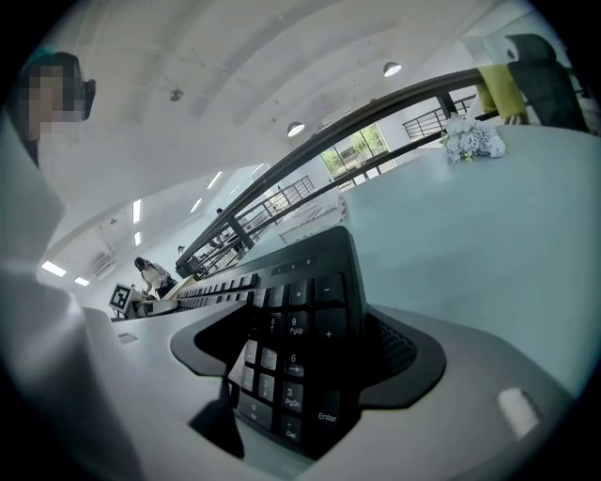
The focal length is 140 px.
| point <408, 190> → the keyboard at <300, 318> length | 31.2cm |
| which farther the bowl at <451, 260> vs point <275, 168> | No bowl in this image |
| range point <399, 216> to point <399, 162> | 715.6cm |
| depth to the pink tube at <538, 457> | Pink tube not visible |
